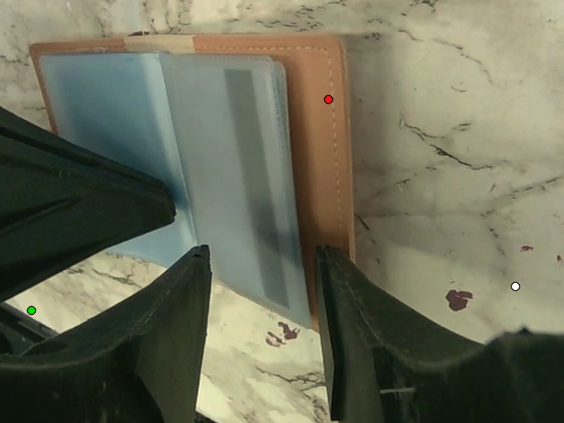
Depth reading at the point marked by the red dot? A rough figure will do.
13 cm
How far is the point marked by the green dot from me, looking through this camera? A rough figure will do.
34 cm
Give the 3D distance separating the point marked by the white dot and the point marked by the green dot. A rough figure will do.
32 cm
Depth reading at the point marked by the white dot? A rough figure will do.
15 cm
